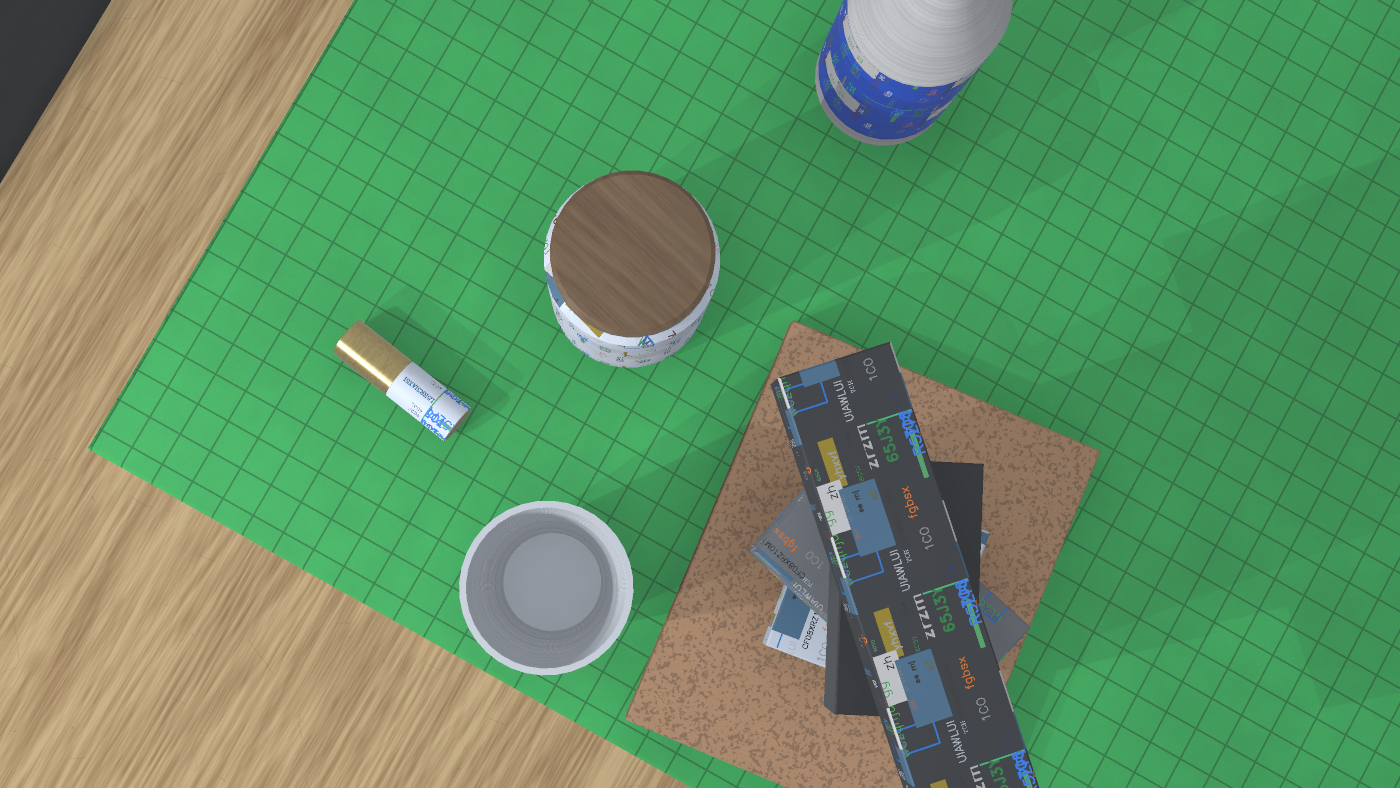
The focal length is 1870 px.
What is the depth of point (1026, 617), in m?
0.916
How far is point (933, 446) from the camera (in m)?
0.920
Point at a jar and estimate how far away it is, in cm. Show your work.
Position in the image: (631, 267)
Endpoints: (545, 269), (719, 269)
Apparent size = 719 - 545 = 174 px
Actual size ≈ 7.5 cm
Depth = focal length × actual size / apparent size = 1870 × 7.5 / 174 = 80.6 cm
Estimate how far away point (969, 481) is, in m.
0.805
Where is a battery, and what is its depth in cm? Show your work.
Position in the image: (401, 380)
Endpoints: (343, 334), (459, 425)
Apparent size = √((459 - 343)² + (425 - 334)²) = 147 px
Actual size ≈ 7.2 cm
Depth = focal length × actual size / apparent size = 1870 × 7.2 / 147 = 91.6 cm
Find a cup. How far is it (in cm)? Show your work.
Position in the image: (546, 588)
Endpoints: (459, 588), (632, 588)
Apparent size = 632 - 459 = 173 px
Actual size ≈ 7.7 cm
Depth = focal length × actual size / apparent size = 1870 × 7.7 / 173 = 83.2 cm
